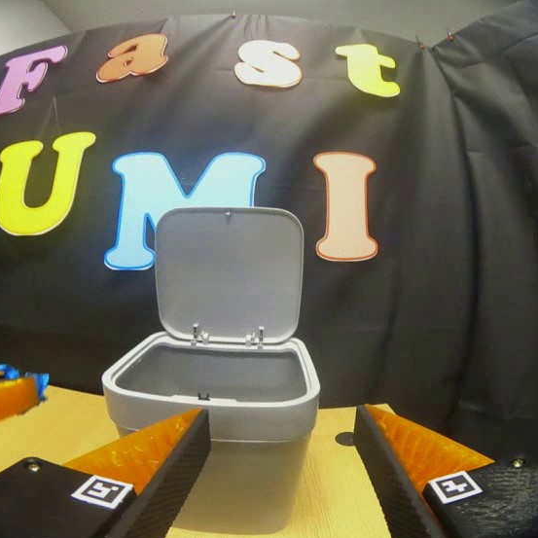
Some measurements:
What's the lid's width in mm?
=> roughly 187 millimeters
How far back from the lens is the white desktop garbage bin in mm?
=> roughly 395 millimeters
